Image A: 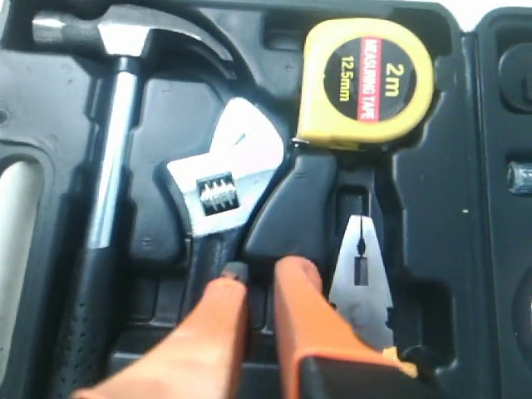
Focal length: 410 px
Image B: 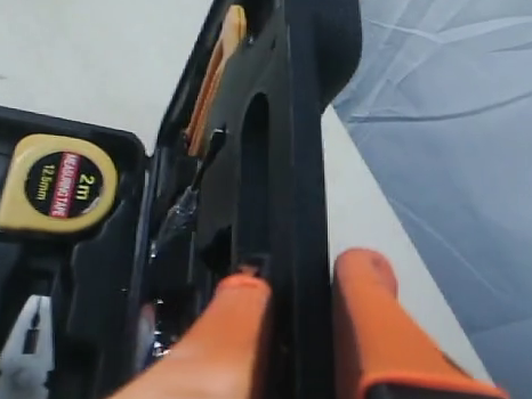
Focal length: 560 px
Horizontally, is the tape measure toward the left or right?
Left

